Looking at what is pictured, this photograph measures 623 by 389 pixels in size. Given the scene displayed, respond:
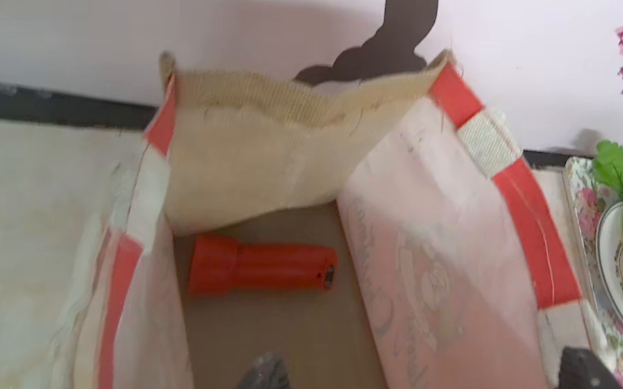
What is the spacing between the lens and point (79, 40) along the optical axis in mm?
426

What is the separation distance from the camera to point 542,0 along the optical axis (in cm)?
39.2

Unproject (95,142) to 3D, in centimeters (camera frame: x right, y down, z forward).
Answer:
(-18.2, -4.7, 45.1)

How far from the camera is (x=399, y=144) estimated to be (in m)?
0.36

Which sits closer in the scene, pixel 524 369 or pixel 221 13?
pixel 524 369

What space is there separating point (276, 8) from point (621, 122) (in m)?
0.54

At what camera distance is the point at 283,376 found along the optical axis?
10.5 cm

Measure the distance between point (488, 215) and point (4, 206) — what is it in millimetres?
369

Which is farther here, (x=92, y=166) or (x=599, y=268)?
(x=599, y=268)

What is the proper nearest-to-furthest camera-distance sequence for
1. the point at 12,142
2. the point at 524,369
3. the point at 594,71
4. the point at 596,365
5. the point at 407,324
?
the point at 596,365
the point at 524,369
the point at 407,324
the point at 12,142
the point at 594,71

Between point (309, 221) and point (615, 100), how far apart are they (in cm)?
45.0

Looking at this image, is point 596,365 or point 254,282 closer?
point 596,365

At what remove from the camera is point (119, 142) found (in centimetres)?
45.6

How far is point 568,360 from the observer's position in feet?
0.29

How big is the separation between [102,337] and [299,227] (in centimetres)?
27.2

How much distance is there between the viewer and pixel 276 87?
0.803ft

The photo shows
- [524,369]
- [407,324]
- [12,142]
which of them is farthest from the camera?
[12,142]

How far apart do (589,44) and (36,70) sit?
55.1 cm

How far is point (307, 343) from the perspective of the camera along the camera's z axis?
1.392 ft

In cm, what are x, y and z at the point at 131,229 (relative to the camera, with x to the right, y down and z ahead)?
(-6.8, 1.1, 20.6)

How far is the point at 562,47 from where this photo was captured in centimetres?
45.1

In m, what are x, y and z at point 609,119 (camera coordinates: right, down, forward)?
(0.437, -0.101, 0.588)

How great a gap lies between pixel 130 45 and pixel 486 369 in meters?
0.38
